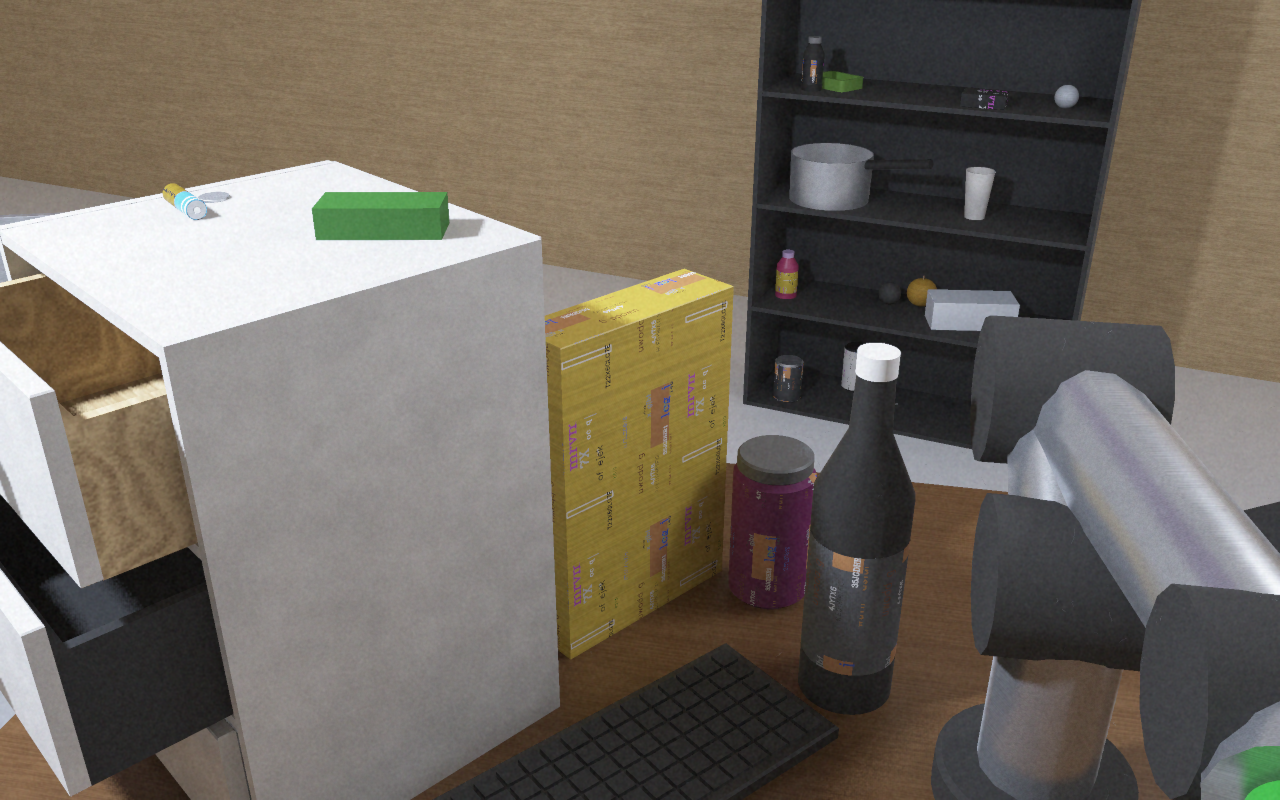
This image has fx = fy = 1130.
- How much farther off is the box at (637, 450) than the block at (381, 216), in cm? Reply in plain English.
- Depth difference is 20.5 centimetres.
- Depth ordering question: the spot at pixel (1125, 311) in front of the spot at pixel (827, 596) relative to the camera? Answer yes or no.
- no
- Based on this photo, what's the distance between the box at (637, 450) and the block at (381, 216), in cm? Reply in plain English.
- Somewhere around 30.7 centimetres.
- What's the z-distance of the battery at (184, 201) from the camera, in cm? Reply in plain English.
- About 76.5 centimetres.
